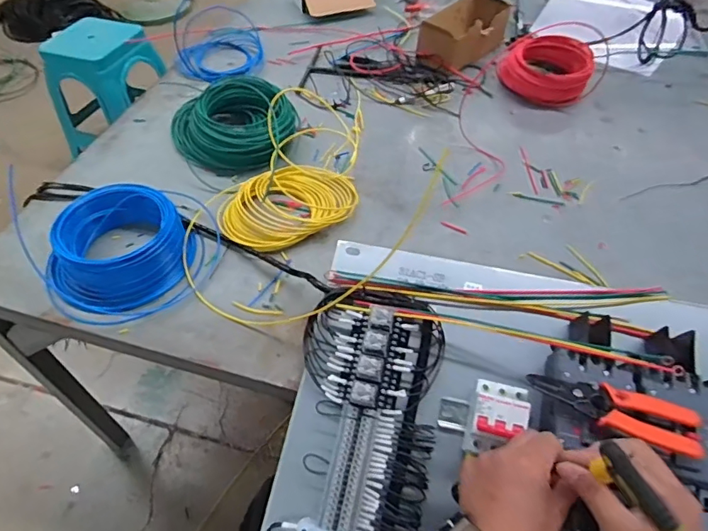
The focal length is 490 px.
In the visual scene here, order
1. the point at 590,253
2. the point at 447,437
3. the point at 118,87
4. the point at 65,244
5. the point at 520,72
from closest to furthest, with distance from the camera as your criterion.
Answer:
the point at 447,437 → the point at 65,244 → the point at 590,253 → the point at 520,72 → the point at 118,87

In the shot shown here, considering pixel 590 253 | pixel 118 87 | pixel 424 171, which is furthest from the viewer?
pixel 118 87

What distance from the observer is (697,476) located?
1.576ft

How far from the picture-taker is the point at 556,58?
3.537ft

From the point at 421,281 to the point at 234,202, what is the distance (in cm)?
33.4

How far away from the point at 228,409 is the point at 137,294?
0.611 metres

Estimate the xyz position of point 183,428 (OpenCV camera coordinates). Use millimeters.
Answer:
(-420, 400, 1199)

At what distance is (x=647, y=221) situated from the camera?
2.624 ft

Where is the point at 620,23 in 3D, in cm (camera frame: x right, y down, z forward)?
(59.0, -53.8, 111.8)

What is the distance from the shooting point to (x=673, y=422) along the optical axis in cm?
49.4

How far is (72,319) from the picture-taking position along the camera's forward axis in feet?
2.237

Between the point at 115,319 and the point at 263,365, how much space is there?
0.230 meters

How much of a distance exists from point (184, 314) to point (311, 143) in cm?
43.1

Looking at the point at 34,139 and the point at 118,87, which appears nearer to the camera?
the point at 118,87

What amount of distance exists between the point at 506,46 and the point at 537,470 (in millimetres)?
1022

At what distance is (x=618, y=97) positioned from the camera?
1019 mm

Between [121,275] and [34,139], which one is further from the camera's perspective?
[34,139]

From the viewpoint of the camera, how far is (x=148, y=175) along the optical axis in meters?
0.895

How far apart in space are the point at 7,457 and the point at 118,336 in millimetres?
769

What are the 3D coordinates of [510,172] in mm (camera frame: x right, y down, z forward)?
(280, -168, 897)

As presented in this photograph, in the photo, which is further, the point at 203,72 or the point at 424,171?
the point at 203,72

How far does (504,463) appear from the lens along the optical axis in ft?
1.468

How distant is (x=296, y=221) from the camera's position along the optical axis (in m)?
0.768
